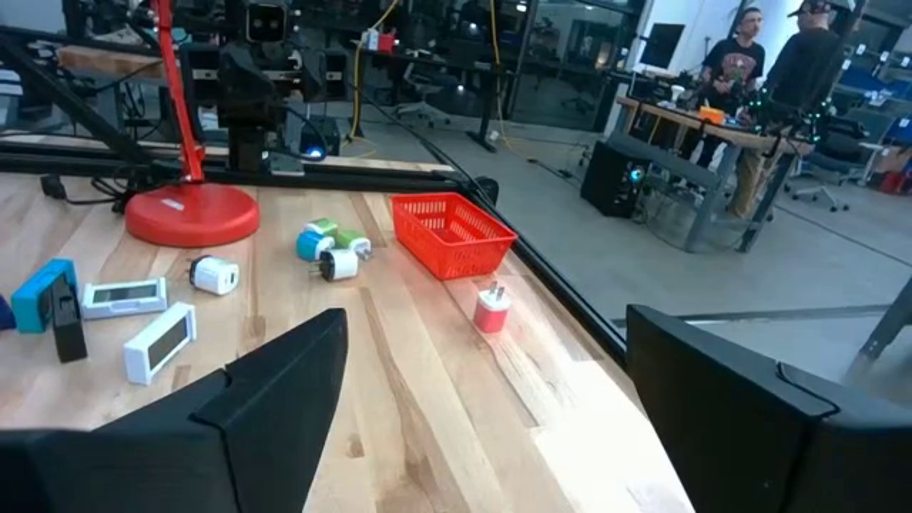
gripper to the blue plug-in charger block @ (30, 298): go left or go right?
left
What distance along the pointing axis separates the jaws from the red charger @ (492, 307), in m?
0.330
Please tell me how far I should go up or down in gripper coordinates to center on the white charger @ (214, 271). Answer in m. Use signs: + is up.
-0.118
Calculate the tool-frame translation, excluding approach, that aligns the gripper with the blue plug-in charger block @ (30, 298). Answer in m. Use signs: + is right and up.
[-0.339, -0.103]
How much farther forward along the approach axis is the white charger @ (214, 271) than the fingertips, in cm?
31.6
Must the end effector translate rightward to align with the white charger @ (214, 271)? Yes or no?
No.
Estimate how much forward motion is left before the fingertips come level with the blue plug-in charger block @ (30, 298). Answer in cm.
22.5
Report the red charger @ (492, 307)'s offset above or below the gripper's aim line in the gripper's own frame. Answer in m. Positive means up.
-0.163
